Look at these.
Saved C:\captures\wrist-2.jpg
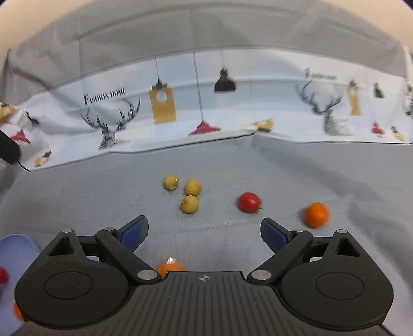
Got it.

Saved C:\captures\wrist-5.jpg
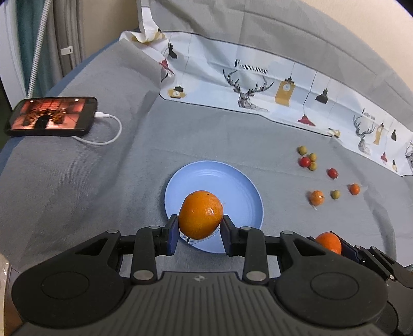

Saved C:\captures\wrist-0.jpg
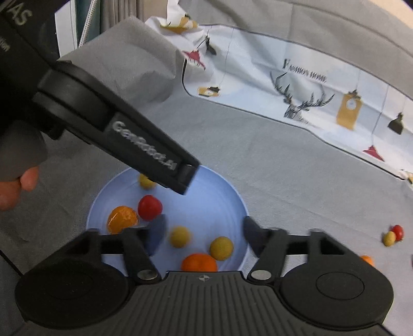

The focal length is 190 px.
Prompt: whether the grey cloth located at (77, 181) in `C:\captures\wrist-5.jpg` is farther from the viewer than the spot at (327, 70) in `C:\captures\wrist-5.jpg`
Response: no

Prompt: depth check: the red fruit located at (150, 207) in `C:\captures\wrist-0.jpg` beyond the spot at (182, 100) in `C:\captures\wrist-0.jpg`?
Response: no

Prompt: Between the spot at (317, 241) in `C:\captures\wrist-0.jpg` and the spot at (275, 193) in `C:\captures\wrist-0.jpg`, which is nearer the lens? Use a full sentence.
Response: Between the spot at (275, 193) in `C:\captures\wrist-0.jpg` and the spot at (317, 241) in `C:\captures\wrist-0.jpg`, the one closer to the camera is the spot at (317, 241) in `C:\captures\wrist-0.jpg`.

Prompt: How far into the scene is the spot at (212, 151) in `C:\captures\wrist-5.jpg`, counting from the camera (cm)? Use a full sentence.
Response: The spot at (212, 151) in `C:\captures\wrist-5.jpg` is at a depth of 47.0 centimetres.

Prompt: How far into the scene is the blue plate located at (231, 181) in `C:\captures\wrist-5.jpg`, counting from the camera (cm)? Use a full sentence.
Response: From the lens, the blue plate located at (231, 181) in `C:\captures\wrist-5.jpg` is about 41.6 centimetres away.

